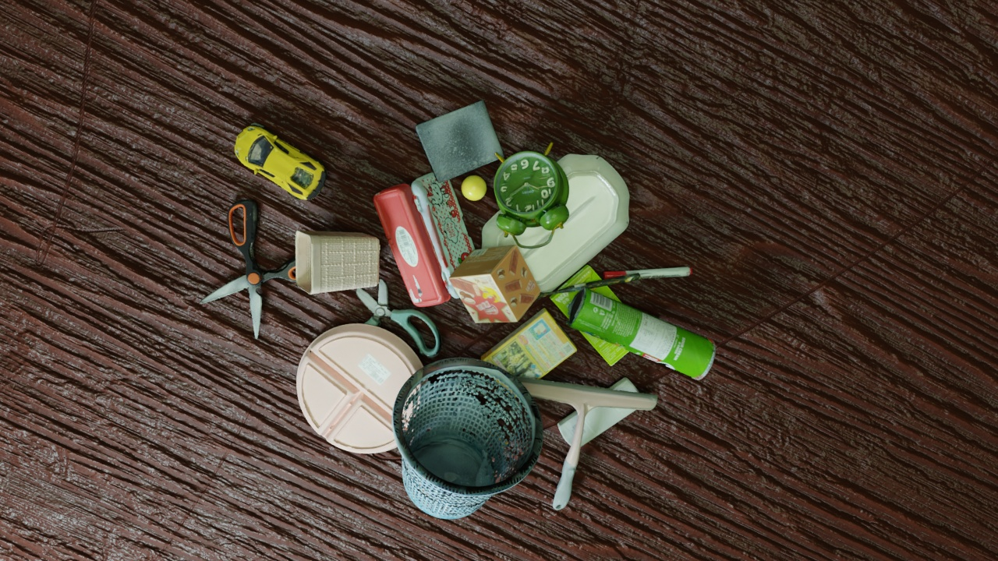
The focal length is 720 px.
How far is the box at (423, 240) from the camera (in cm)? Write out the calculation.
Edges: (403, 183), (447, 301)
Real size across the view ≈ 20.3 cm
Size in the image = √((447 - 403)² + (301 - 183)²) = 126 px
Depth = focal length × real size / size in the image = 720 × 20.3 / 126 = 116.0 cm
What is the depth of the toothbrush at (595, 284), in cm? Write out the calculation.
Edges: (540, 294), (639, 276)
Real size across the view ≈ 16.4 cm
Size in the image = √((639 - 540)² + (294 - 276)²) = 101 px
Depth = focal length × real size / size in the image = 720 × 16.4 / 101 = 116.9 cm
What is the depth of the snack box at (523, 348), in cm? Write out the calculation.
Edges: (483, 360), (547, 311)
Real size across the view ≈ 13.5 cm
Size in the image = √((547 - 483)² + (360 - 311)²) = 81 px
Depth = focal length × real size / size in the image = 720 × 13.5 / 81 = 120.0 cm
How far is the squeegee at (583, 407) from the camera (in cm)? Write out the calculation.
Edges: (531, 395), (656, 396)
Real size across the view ≈ 21.0 cm
Size in the image = √((656 - 531)² + (396 - 395)²) = 125 px
Depth = focal length × real size / size in the image = 720 × 21.0 / 125 = 121.0 cm
